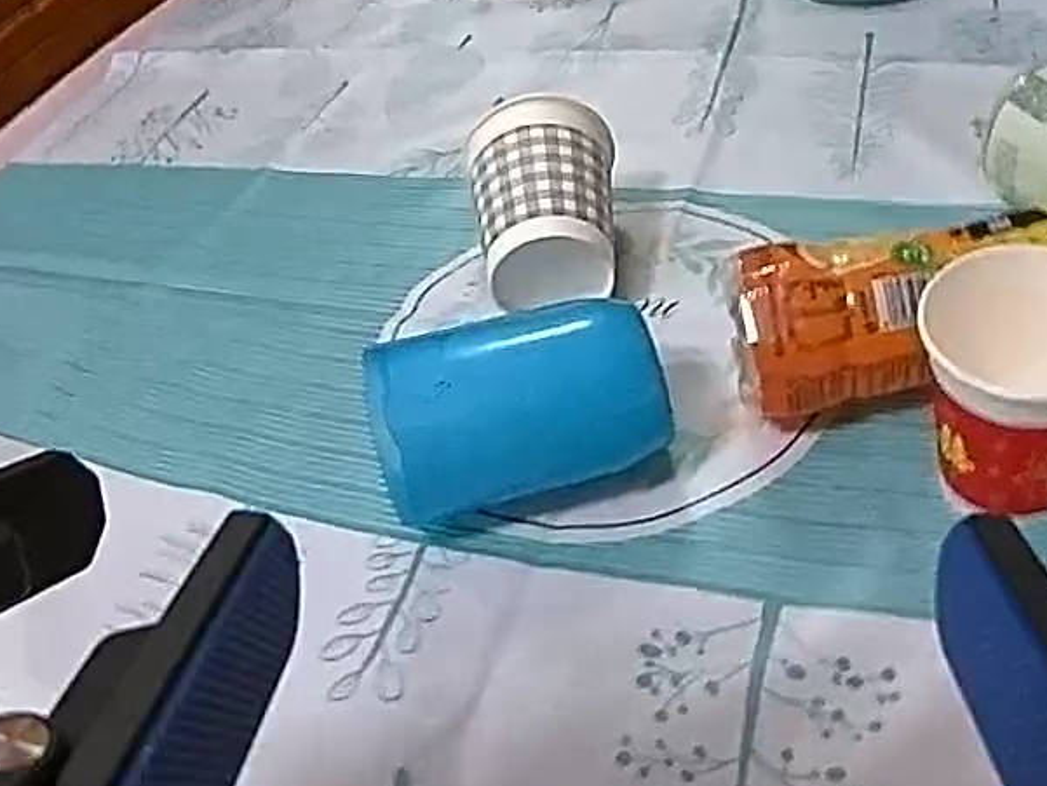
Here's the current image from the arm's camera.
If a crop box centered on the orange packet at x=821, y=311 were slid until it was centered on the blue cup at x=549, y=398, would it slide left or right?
Left

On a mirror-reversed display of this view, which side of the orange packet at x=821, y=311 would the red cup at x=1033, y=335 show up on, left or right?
Left

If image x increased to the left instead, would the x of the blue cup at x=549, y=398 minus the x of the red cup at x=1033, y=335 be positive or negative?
Positive

